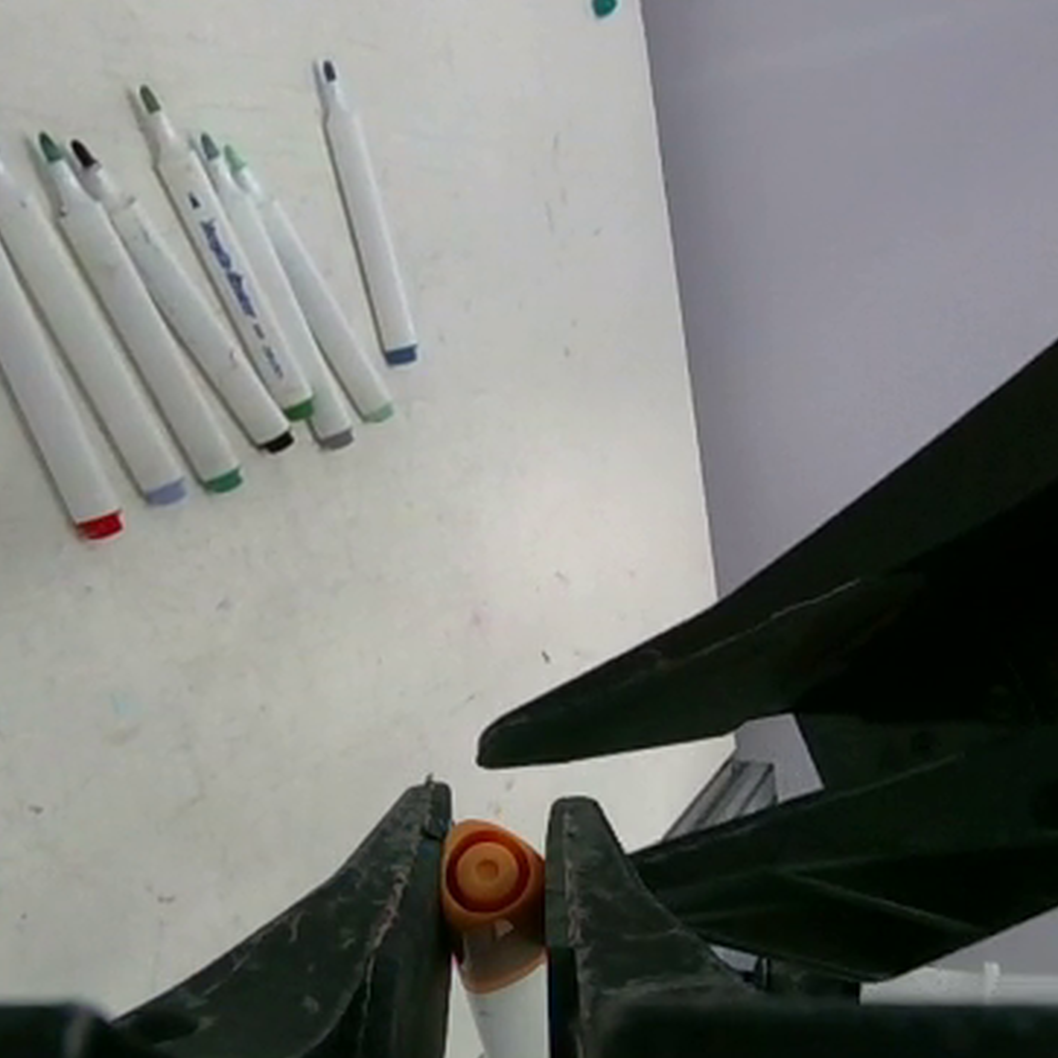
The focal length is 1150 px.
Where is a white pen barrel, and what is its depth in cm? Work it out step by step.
Position in the image: (112, 272)
Opposite edges: (76, 206), (225, 483)
Span in the image = sqrt((225 - 76)^2 + (483 - 206)^2) = 315 px
Actual span: about 8.9 cm
Depth = focal length * actual span / span in the image = 1150 * 8.9 / 315 = 32.5 cm
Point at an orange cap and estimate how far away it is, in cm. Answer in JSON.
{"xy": [494, 870], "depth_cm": 13.4}
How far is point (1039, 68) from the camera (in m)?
0.685
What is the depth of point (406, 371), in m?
0.477
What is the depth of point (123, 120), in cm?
34.3
